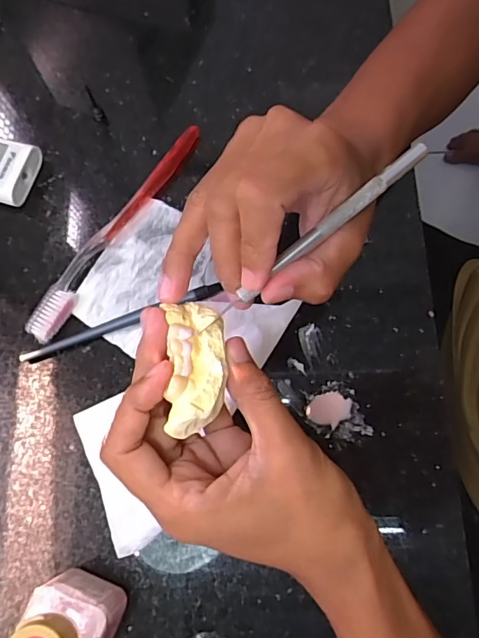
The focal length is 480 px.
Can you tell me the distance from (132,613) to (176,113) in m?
0.344

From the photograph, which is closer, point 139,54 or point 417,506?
point 417,506

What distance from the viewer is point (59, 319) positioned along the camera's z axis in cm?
31.7

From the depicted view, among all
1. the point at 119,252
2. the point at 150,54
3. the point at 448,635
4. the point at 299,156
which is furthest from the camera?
the point at 150,54

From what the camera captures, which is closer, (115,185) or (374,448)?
(374,448)

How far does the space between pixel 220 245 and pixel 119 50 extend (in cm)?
27.0

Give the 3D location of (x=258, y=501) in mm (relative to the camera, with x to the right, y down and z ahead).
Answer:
(8, 79, 206)

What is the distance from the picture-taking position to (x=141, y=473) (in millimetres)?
199

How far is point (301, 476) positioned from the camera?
205 mm

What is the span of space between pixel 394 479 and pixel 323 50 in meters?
0.330

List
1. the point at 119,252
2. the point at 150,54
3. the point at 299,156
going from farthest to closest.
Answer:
the point at 150,54 > the point at 119,252 > the point at 299,156

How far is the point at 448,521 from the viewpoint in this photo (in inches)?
11.28

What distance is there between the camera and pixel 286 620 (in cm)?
27.5

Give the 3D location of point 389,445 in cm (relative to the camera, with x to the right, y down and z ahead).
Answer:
(9.4, 7.9, 29.9)

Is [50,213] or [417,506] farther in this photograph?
[50,213]

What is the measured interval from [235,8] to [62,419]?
1.167 ft

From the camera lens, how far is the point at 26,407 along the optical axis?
0.311 metres

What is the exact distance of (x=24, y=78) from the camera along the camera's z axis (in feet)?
1.253

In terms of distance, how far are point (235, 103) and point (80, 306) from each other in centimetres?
19.7

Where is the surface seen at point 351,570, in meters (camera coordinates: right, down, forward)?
(0.049, 0.109, 0.208)

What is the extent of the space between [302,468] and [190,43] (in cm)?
34.9

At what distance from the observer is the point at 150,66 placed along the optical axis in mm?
384

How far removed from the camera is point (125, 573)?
0.282 meters
